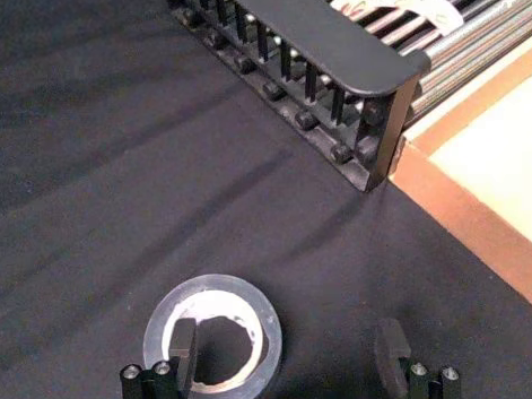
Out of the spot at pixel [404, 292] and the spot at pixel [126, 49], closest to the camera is the spot at pixel [404, 292].
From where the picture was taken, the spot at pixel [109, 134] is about 28.3 cm away.
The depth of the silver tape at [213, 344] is 20.9 cm.
